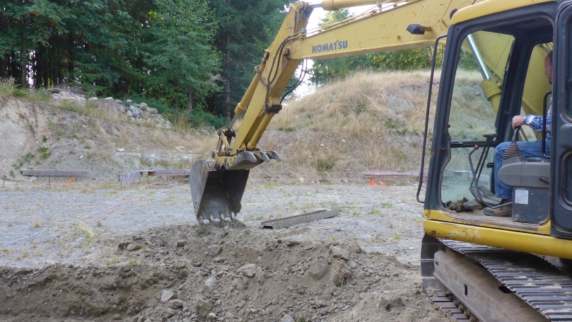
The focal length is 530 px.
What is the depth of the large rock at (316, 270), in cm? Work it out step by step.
Edge pixels: (307, 270), (328, 270)
Physical span ~ 20.2 cm
Apparent span = 328 - 307 = 21 px
Distance from the camera = focal length * physical span / apparent span = 530 * 20.2 / 21 = 509.8 cm
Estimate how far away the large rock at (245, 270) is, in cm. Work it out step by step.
Edge pixels: (236, 270), (256, 270)
Physical span ~ 20.8 cm
Apparent span = 256 - 236 = 20 px
Distance from the camera = focal length * physical span / apparent span = 530 * 20.8 / 20 = 551.2 cm
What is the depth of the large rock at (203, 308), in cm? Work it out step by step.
Edge pixels: (194, 306), (213, 306)
Physical span ~ 18.8 cm
Apparent span = 213 - 194 = 19 px
Distance from the camera = focal length * physical span / apparent span = 530 * 18.8 / 19 = 524.4 cm
